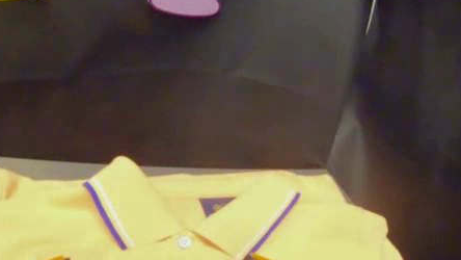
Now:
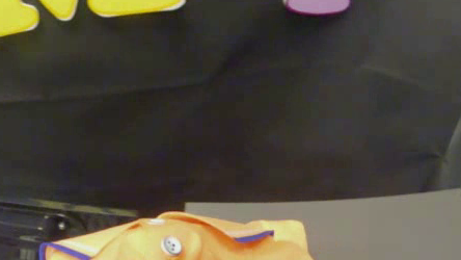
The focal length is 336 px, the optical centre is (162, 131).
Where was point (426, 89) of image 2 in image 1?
[305, 95]
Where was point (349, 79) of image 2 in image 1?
[215, 83]
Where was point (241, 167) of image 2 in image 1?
hidden
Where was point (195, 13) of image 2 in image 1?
[60, 3]
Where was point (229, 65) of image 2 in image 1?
[86, 60]
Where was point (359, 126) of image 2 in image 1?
[229, 135]
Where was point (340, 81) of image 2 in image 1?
[205, 85]
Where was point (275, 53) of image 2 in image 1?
[134, 50]
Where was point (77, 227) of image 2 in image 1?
out of view
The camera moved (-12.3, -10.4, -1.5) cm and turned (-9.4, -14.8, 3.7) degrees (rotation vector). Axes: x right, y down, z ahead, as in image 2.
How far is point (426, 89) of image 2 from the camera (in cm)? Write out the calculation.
Match in image 1: (305, 95)
Lens distortion: too large to triangulate
Estimated depth ≈ 53.9 cm
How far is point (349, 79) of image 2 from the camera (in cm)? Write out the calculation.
Match in image 1: (215, 83)
Lens distortion: too large to triangulate
Estimated depth ≈ 59.9 cm
